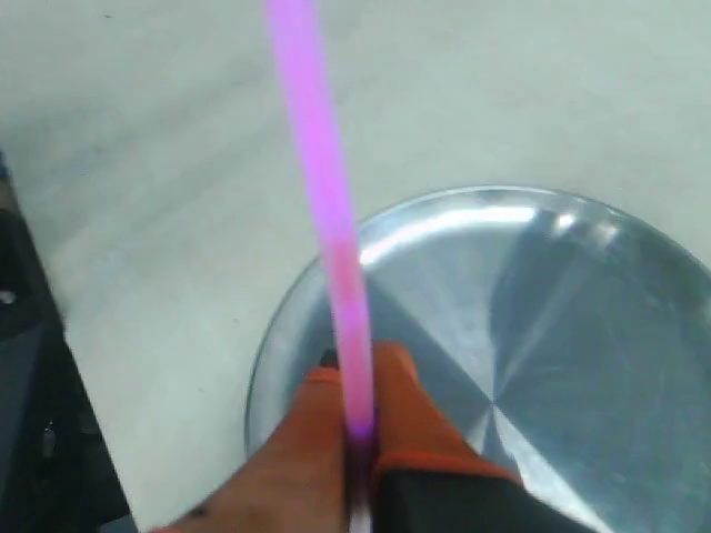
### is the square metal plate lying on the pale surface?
the metal plate on the pale surface is actually round, not square.

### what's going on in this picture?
an orange and black gripper is holding a long pink-purple stick over a pale surface with a round shiny metal plate on it.

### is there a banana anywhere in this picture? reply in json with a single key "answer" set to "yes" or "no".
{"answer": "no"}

### What's the distance to the point at (20,311) from the camera position in m? Return JSON.
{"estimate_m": 0.360}

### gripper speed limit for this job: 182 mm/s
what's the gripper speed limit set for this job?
182 mm/s

